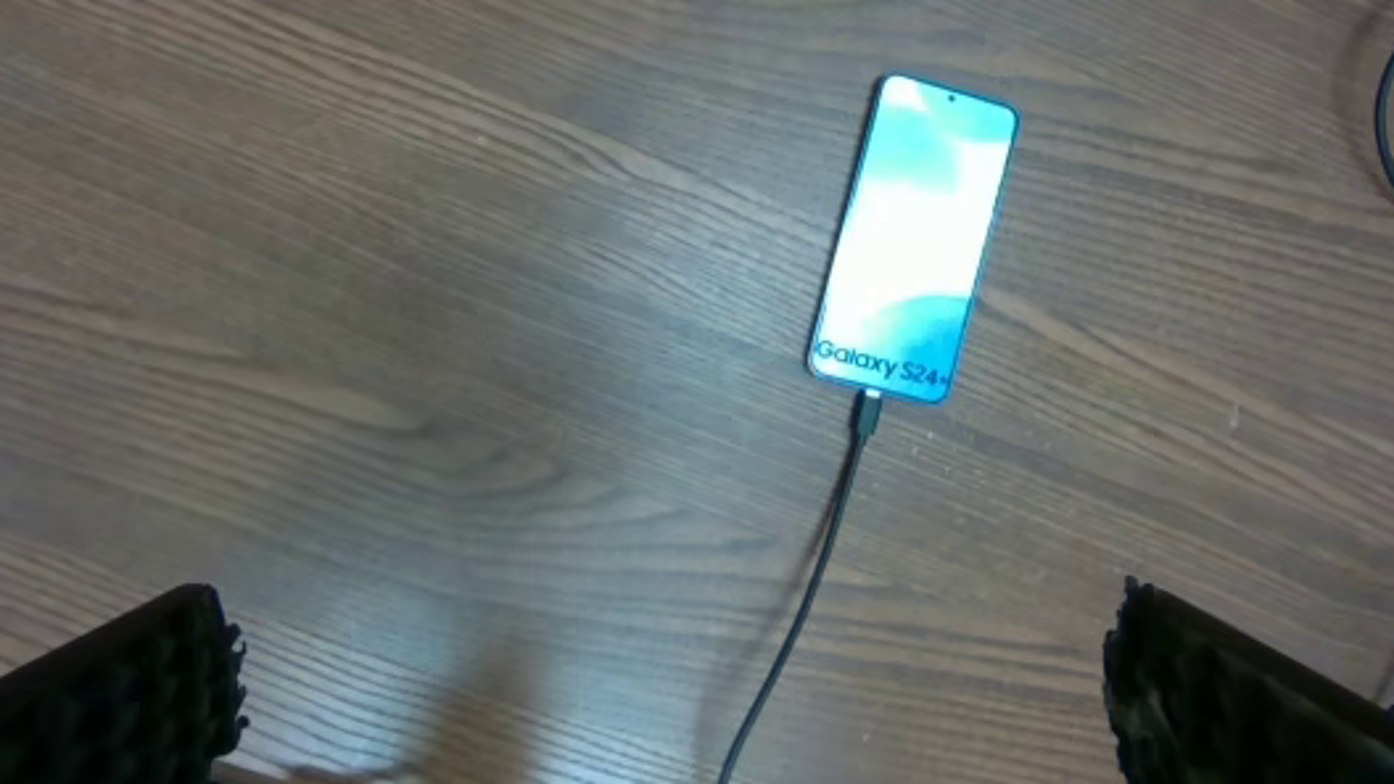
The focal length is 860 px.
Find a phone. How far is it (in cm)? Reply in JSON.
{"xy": [943, 133], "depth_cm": 43.0}
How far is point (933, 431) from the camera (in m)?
0.445
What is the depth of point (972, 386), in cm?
44.6
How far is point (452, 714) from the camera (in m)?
0.428
